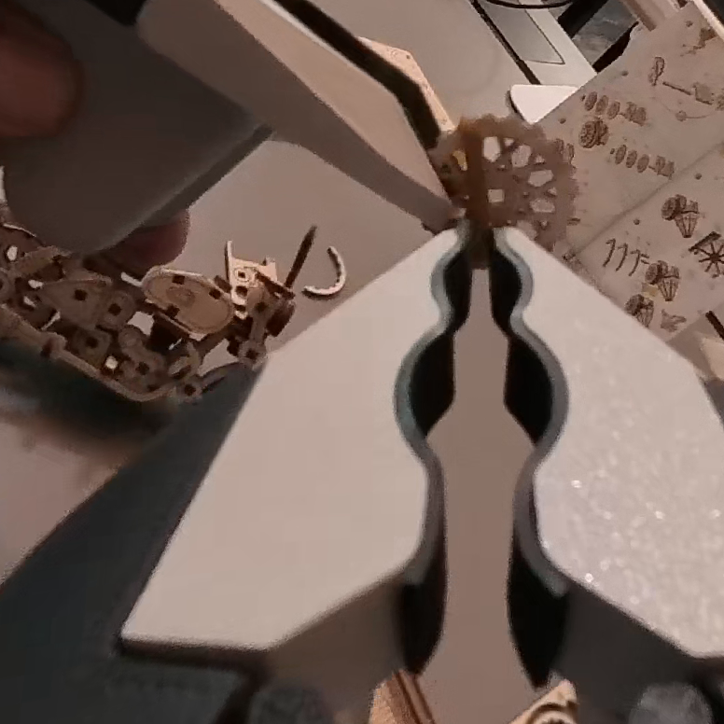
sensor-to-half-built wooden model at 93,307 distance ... 24.3 cm.
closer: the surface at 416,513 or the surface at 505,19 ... The surface at 416,513.
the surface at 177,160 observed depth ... 13.6 cm.
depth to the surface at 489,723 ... 28.2 cm.
